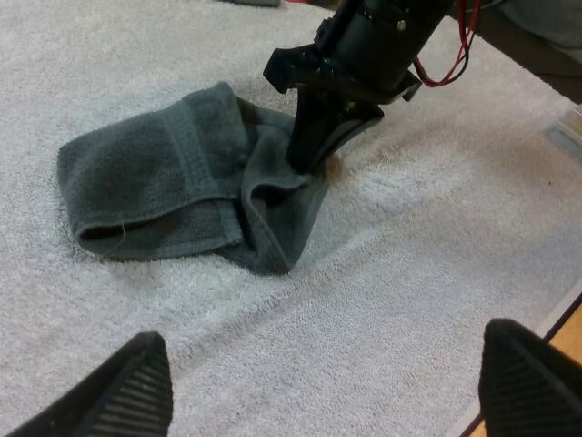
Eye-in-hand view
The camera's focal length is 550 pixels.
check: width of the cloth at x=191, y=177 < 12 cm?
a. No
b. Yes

a.

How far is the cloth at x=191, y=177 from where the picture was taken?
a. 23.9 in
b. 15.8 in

b.

